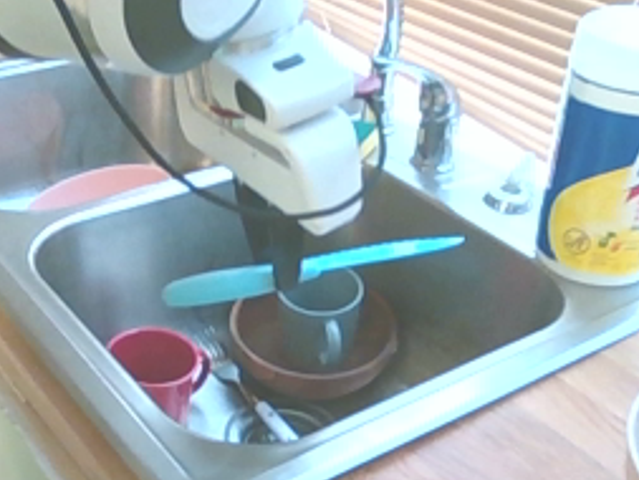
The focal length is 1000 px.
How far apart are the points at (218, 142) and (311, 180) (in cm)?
12.8
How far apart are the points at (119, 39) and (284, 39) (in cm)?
13.3
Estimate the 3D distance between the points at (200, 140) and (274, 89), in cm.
15.6
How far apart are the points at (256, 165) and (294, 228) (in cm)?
6.8
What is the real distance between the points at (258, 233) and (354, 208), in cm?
12.7
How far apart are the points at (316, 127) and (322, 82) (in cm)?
2.8
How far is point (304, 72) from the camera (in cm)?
62.2
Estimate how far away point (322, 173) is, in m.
0.630
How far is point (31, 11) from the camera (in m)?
0.567
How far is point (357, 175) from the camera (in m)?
0.644
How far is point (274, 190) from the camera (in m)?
0.683
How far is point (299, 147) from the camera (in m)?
0.620
